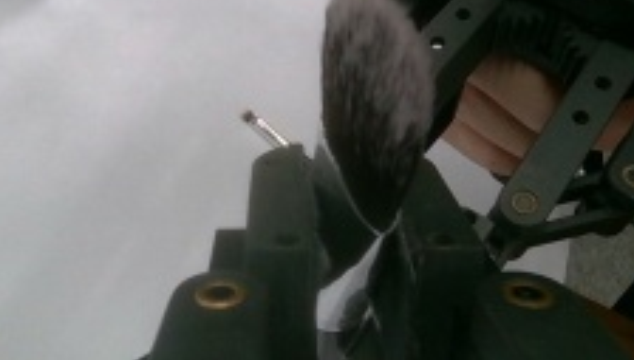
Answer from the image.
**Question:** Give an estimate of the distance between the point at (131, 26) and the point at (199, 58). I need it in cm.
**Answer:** 3.8

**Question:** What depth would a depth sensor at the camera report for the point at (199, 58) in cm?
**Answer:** 30.2

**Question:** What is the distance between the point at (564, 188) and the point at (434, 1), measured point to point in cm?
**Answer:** 5.7

